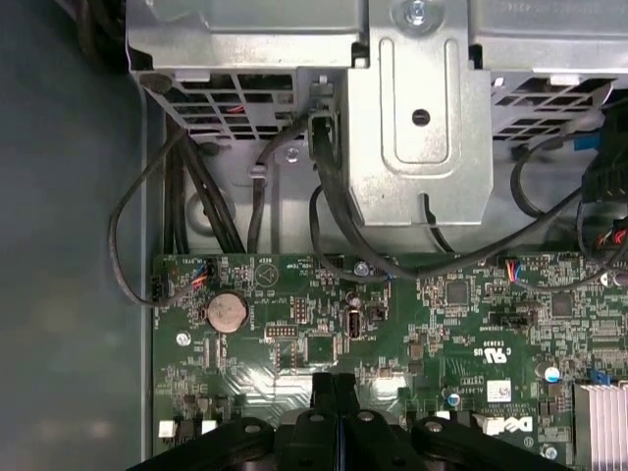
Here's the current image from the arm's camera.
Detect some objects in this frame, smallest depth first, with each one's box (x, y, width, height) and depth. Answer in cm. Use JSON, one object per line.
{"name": "perforated metal drive cage", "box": [127, 0, 501, 226], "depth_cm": 12.9}
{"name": "silver metal bracket", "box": [340, 0, 153, 226], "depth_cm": 13.1}
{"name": "black cable", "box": [312, 126, 268, 155], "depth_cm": 13.8}
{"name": "black plastic connector", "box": [582, 106, 46, 97], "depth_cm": 15.6}
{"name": "black cable", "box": [247, 115, 61, 139], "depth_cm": 18.0}
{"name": "black cable", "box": [510, 133, 86, 85], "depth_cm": 19.9}
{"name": "silver heat sink", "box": [574, 386, 54, 85], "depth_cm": 20.0}
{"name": "black cable", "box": [576, 200, 52, 76], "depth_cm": 20.8}
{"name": "green circuit board", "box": [153, 253, 475, 212], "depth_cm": 20.9}
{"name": "black cable", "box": [309, 185, 79, 99], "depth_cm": 21.1}
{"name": "black cable", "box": [182, 138, 64, 115], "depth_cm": 21.1}
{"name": "black cable", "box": [425, 206, 30, 47], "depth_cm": 21.4}
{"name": "black cable", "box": [179, 144, 54, 109], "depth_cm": 21.6}
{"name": "black cable", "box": [172, 146, 17, 108], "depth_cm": 21.9}
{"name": "silver metal bracket", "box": [248, 165, 20, 16], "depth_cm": 21.9}
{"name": "black cable", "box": [163, 149, 13, 105], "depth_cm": 22.0}

